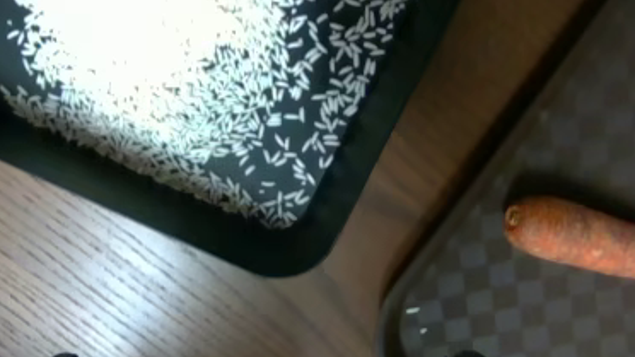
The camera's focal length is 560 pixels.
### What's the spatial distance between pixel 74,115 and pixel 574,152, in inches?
9.2

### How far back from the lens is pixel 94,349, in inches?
10.9

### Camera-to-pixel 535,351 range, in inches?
11.4

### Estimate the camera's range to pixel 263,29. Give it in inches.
9.8

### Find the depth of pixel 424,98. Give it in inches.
10.4

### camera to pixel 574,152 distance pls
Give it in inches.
10.7

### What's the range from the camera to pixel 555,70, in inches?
10.4

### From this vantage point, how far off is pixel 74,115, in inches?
9.8

